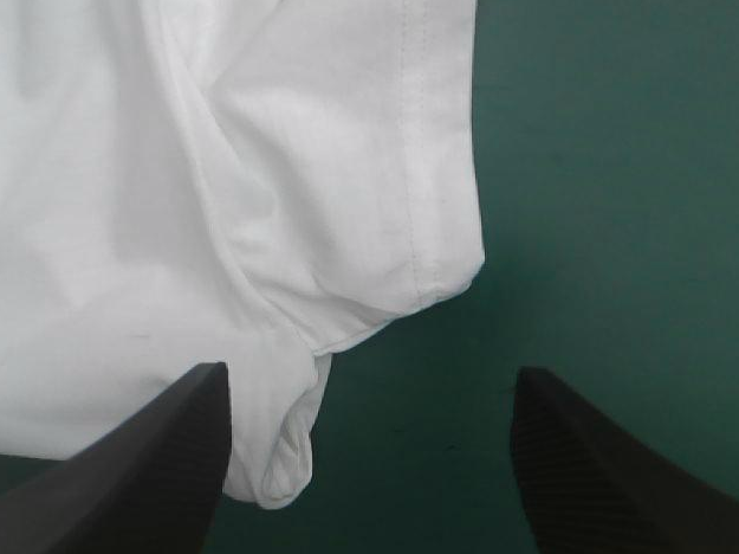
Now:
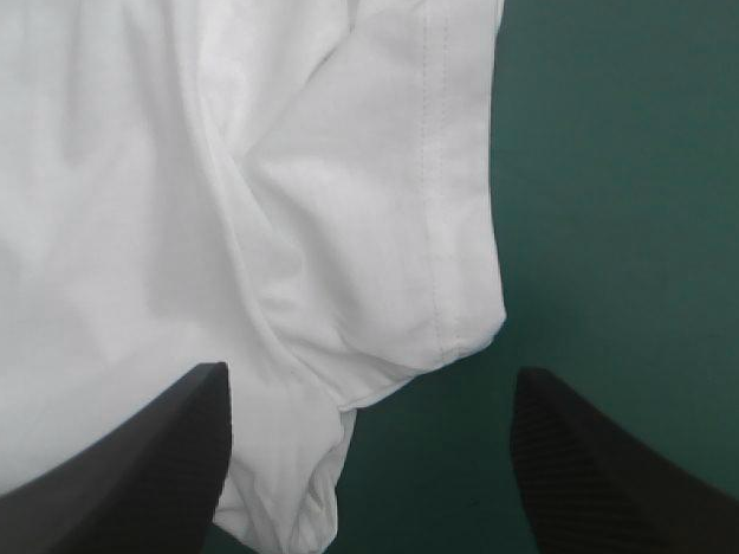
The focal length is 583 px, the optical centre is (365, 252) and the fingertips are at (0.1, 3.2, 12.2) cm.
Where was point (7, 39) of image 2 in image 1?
out of view
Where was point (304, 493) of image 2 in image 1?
[277, 436]
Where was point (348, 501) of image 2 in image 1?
[323, 444]
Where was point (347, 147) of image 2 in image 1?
[321, 78]
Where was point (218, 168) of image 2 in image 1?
[183, 100]
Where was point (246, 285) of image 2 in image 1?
[215, 227]
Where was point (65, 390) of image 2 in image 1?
[28, 336]
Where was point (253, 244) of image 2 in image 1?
[222, 182]
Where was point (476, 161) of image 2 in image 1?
[458, 95]
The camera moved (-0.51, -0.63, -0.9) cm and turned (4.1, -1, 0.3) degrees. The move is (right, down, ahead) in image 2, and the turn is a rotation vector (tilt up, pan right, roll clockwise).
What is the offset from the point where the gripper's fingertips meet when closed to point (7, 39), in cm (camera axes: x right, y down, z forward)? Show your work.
Same point in image 1: out of view, so can't triangulate
Estimated depth ≈ 22.5 cm
Right of the camera ≈ -13.7 cm
Down from the camera ≈ -8.1 cm
From the fingertips = (right, down, depth) - fingertips = (-13.7, -8.1, 22.5) - (0.1, 3.2, 12.2) = (-13.8, -11.3, 10.3) cm
Between the fingers? no
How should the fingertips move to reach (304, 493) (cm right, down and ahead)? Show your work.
Same point in image 1: (277, 436)
Lens distortion: small
Corrected for the turn = (277, 436) rotated by (-4.1, 1, -0.3) degrees = (286, 483)
Parallax in x = 286 - 304 = -18 px
Pixels from centre = 286 - 365 = -79 px
Depth = (focal length · move right - pixels from centre · move ahead) / parallax = (583 · (-0.51) - (-79) · (-0.9)) / (-18) = (-297.33 - 71.1) / (-18) = -368.43 / (-18) = 20.5 cm
Right of the camera = (x - centre x) · depth / focal length = (304 - 365) · 20.5 / 583 = -2.1 cm
Down from the camera = (y - centre y) · depth / focal length = (493 - 252) · 20.5 / 583 = 8.5 cm
From the fingertips = (right, down, depth) - fingertips = (-2.1, 8.5, 20.5) - (0.1, 3.2, 12.2) = (-2.2, 5.3, 8.3) cm
Between the fingers? no
